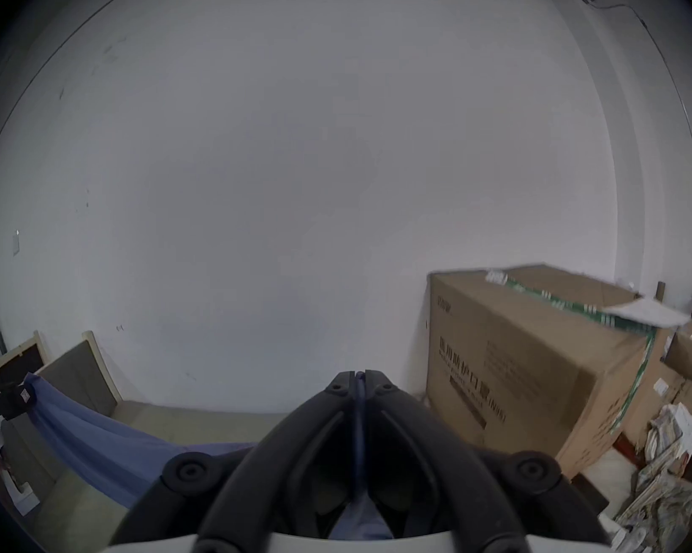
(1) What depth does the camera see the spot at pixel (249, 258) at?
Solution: ~70.0 cm
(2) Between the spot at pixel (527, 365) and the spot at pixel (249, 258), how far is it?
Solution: ~74.9 cm
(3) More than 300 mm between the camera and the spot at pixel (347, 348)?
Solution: Yes
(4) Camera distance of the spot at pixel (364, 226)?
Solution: ~70.5 cm
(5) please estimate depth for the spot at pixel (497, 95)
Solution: ~62.0 cm
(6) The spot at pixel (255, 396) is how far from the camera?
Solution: ~80.4 cm
